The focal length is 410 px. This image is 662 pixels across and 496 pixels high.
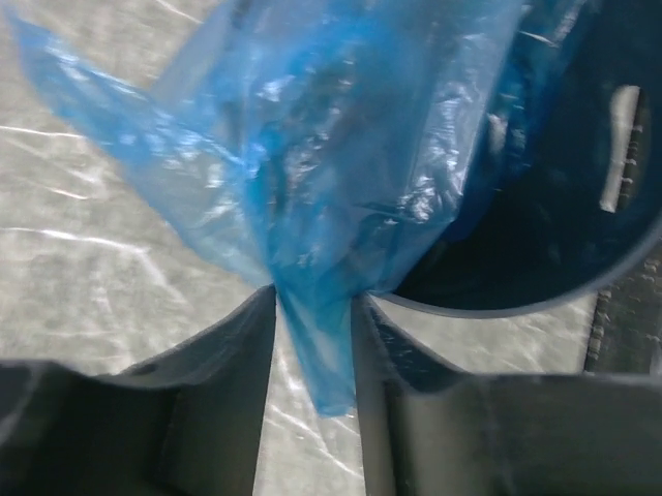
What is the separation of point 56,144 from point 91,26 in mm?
130

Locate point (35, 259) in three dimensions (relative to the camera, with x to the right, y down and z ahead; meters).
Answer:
(-0.280, 0.009, 0.382)

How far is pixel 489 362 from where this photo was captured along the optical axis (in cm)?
38.7

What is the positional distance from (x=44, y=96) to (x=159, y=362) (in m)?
0.443

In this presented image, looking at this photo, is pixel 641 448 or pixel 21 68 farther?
pixel 21 68

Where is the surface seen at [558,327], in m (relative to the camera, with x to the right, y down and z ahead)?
(0.224, 0.075, 0.394)

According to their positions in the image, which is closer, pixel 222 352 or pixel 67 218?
pixel 222 352

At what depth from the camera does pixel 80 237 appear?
1.266ft

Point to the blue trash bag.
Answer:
(311, 166)

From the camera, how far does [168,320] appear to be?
0.380 m

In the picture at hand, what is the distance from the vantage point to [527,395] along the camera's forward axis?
33mm

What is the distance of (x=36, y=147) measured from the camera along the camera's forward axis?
395 mm

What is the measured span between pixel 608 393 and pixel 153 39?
49.0 centimetres

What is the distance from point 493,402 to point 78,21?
0.531m

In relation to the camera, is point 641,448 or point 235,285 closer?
point 641,448

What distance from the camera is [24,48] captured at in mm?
407

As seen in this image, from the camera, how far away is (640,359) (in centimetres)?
39.1

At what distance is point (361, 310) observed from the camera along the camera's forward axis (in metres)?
0.125
